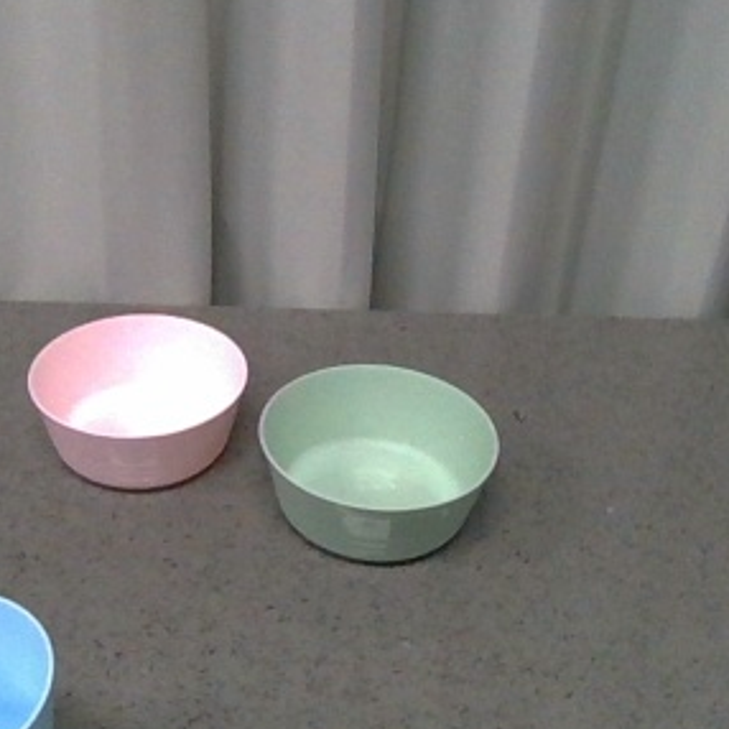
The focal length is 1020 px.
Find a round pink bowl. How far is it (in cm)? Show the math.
Position in the image: (136, 391)
Endpoints: (34, 401), (238, 401)
Apparent size = 238 - 34 = 204 px
Physical size ≈ 11.3 cm
Depth = focal length · physical size / apparent size = 1020 · 11.3 / 204 = 56.5 cm
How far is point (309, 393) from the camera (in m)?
0.56
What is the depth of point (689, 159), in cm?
66.7
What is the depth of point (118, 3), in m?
0.61
